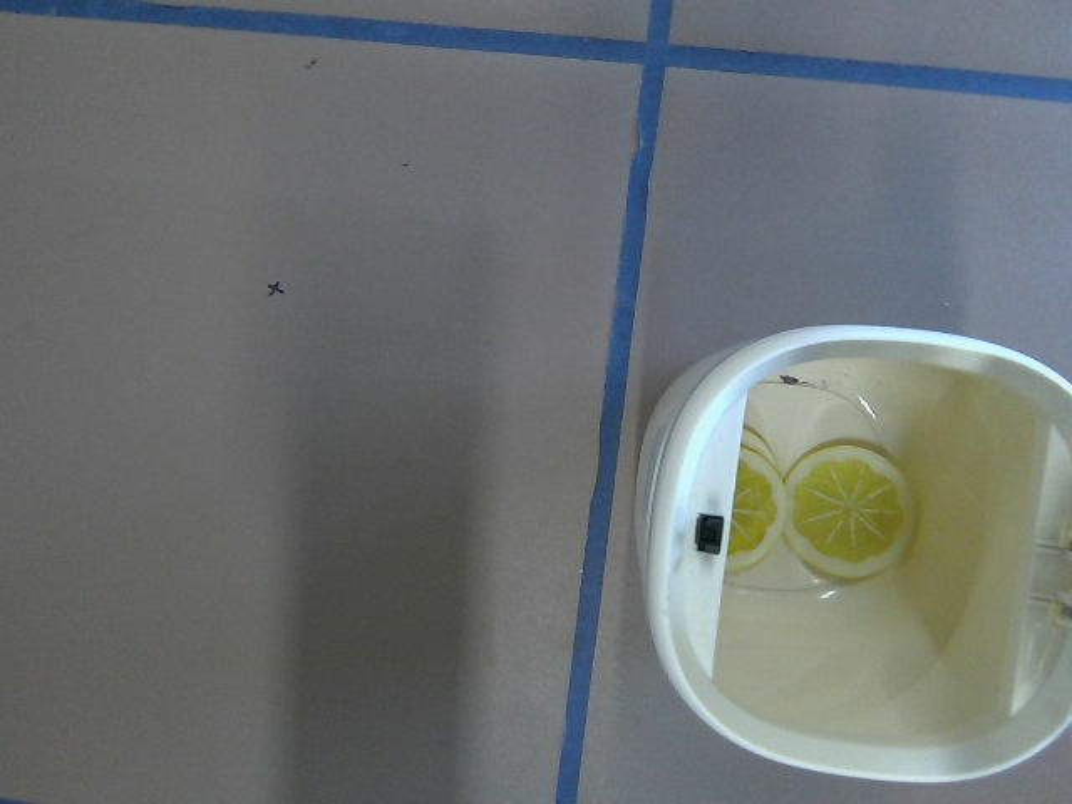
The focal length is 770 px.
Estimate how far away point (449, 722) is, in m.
0.38
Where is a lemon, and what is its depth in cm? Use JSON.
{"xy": [850, 523], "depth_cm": 35.4}
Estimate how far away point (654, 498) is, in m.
0.23
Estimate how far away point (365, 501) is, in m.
0.37
